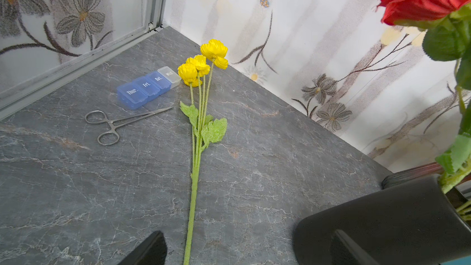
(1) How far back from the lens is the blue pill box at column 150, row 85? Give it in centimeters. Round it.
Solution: Around 33 cm
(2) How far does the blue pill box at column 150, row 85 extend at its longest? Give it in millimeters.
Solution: Around 114 mm
